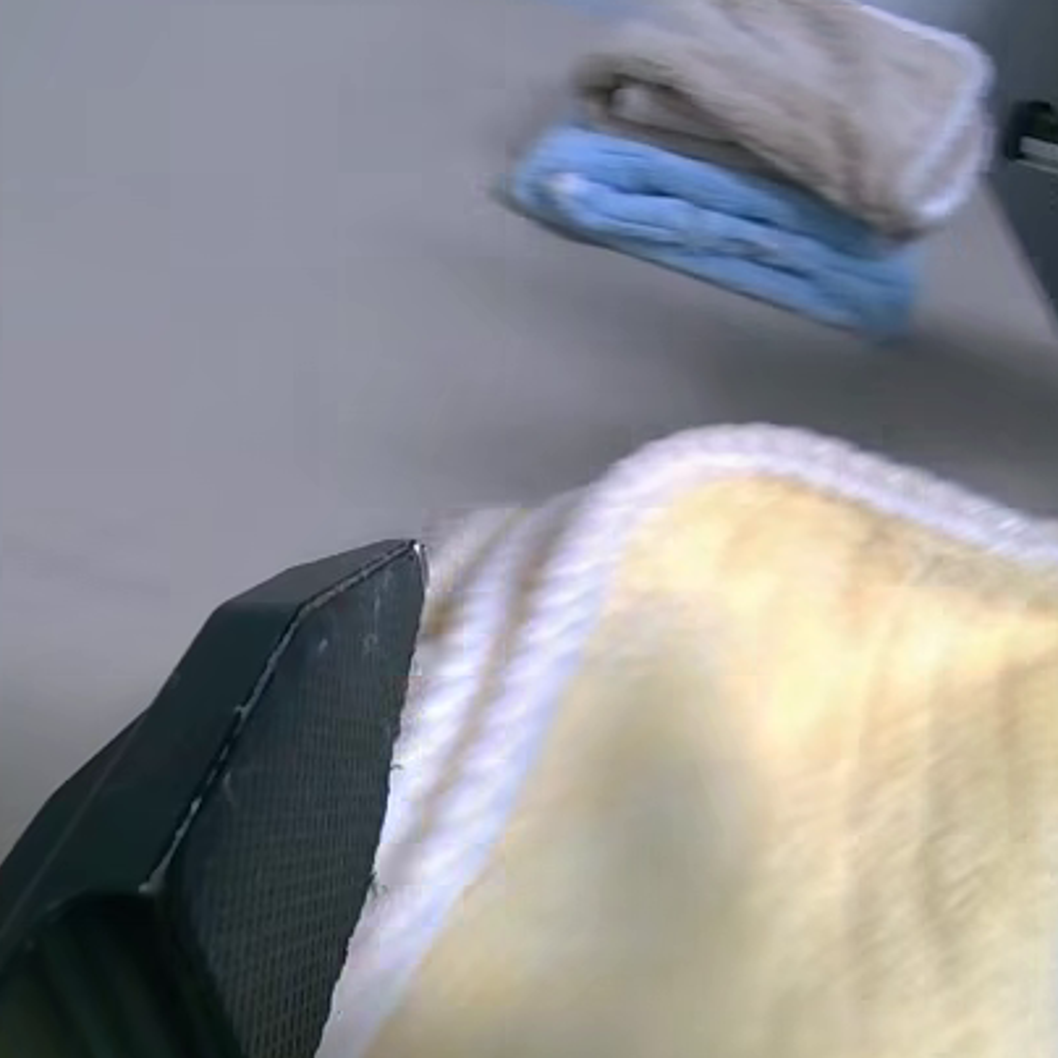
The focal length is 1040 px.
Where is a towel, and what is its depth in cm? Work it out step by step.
Location: (839, 92)
Edges: (623, 24), (989, 159)
Size in pixels = √((989 − 623)² + (159 − 24)²) = 390 px
True size ≈ 15.0 cm
Distance from the camera = focal length × true size / size in pixels = 1040 × 15.0 / 390 = 40.0 cm
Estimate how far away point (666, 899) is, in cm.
15.6
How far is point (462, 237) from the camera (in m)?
0.366
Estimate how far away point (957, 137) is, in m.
0.389
